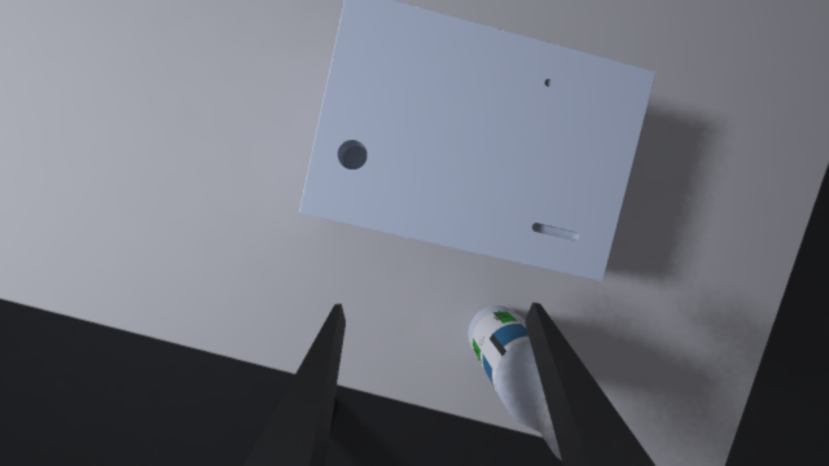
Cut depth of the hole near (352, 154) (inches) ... 0.7 inches
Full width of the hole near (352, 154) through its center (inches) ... 0.7 inches
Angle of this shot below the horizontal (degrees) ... 85 deg
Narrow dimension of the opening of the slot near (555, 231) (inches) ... 0.2 inches
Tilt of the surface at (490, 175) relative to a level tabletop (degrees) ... 0 deg
